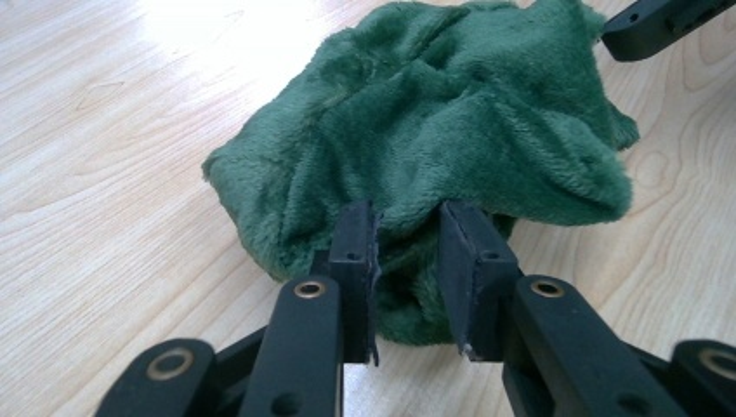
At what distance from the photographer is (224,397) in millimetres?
61

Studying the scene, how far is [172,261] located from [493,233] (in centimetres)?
14.3

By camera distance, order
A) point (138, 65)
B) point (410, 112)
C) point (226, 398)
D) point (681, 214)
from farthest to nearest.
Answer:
point (138, 65) → point (681, 214) → point (410, 112) → point (226, 398)

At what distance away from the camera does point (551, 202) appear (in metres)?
0.119

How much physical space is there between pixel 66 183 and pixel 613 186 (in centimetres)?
24.6

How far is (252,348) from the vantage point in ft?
0.227

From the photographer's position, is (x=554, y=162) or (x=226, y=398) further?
(x=554, y=162)

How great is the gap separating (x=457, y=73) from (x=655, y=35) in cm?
7.4

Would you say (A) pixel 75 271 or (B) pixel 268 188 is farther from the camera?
(A) pixel 75 271

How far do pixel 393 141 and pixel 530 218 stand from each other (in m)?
0.054

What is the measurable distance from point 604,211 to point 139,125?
234 millimetres

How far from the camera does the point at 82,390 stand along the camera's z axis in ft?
0.459

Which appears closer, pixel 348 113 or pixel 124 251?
pixel 348 113

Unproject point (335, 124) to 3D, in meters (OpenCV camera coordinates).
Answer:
(-0.011, -0.029, 0.131)

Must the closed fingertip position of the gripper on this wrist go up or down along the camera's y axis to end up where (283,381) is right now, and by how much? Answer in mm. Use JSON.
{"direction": "down", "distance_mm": 16}

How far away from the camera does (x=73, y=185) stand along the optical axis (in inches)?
7.71

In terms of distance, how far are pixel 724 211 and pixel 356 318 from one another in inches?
7.01

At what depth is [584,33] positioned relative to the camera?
13.3cm

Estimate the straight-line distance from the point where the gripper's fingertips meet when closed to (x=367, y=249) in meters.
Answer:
0.035

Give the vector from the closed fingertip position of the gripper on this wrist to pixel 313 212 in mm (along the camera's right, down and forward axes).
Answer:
(-26, -6, -4)

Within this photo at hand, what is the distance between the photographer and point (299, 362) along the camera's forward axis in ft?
0.178

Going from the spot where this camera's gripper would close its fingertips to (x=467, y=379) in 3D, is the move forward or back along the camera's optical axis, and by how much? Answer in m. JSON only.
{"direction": "forward", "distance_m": 0.019}

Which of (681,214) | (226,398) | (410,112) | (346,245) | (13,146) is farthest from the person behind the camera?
(13,146)

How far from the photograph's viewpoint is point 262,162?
125 mm

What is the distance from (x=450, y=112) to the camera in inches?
5.07

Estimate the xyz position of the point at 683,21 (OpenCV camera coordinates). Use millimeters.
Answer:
(114, -67, 135)

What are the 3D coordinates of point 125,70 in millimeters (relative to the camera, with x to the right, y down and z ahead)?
(-160, -91, 247)
